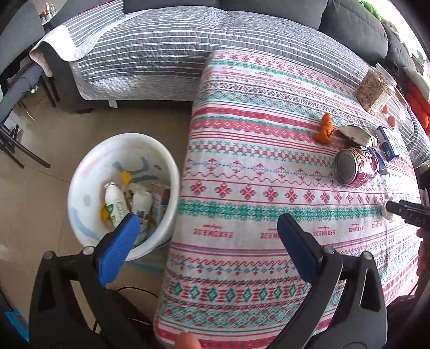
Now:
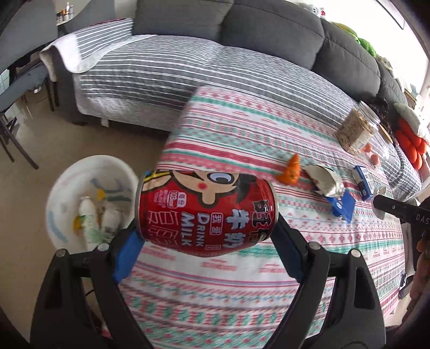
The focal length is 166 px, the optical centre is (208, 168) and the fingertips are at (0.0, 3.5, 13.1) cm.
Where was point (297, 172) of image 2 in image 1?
[332, 131]
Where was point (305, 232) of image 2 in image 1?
[346, 192]
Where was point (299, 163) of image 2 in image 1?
[331, 122]
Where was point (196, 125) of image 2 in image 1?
[222, 88]
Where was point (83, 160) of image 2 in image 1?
[99, 145]
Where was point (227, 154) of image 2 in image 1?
[262, 115]
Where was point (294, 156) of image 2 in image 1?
[326, 115]
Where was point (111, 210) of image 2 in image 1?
[141, 191]
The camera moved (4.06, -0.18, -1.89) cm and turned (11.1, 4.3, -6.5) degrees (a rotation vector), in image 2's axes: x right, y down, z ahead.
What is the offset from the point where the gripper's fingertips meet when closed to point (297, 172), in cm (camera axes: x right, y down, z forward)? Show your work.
In image 1: (332, 131)
Lens distortion: too large to triangulate
Depth ~ 25.3 cm
Right of the camera ~ 15.2 cm
Down from the camera ~ 0.6 cm
From the fingertips = (right, down, depth) - fingertips = (15.2, 0.6, 25.3) - (0.0, 3.5, 13.1) = (15.2, -2.9, 12.2) cm
Between the fingers? no
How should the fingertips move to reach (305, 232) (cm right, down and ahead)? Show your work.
In image 1: (346, 192)
Lens distortion: too large to triangulate
Depth ~ 20.4 cm
Right of the camera ~ 14.7 cm
Down from the camera ~ 9.5 cm
From the fingertips = (right, down, depth) - fingertips = (14.7, 9.5, 20.4) - (0.0, 3.5, 13.1) = (14.7, 6.0, 7.3) cm
Between the fingers? no
